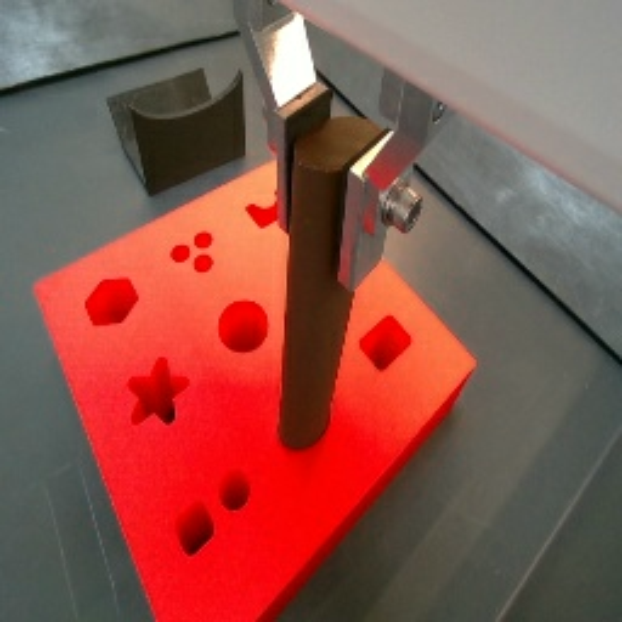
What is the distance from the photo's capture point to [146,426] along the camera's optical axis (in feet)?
0.742

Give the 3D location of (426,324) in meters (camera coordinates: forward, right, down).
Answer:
(0.282, 0.091, 0.006)

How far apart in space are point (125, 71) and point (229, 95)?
0.229m

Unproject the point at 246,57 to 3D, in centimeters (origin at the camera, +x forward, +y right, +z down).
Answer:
(57.7, -8.7, -29.4)

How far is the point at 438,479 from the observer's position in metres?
0.276

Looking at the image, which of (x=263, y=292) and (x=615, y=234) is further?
(x=615, y=234)

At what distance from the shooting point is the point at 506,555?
0.254 metres

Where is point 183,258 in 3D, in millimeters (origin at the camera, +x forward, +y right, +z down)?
(308, -97, -33)

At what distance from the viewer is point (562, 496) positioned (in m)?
0.277

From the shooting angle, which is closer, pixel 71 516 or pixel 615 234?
pixel 71 516

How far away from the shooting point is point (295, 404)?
0.653 feet

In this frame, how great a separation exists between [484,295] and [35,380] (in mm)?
396

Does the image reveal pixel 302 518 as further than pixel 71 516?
No

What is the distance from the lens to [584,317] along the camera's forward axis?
35.8 centimetres

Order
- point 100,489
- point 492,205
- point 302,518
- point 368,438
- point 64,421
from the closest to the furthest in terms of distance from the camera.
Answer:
point 302,518
point 368,438
point 100,489
point 64,421
point 492,205

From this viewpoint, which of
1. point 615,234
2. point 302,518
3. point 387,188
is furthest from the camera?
point 615,234

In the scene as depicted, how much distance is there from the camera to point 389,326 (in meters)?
0.287

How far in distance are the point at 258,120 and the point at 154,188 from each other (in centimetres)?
16.2

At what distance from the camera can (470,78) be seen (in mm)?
74

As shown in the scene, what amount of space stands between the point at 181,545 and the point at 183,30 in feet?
1.864

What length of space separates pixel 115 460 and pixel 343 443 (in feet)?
0.434

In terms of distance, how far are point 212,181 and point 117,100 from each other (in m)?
0.129

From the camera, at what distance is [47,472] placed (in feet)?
0.844
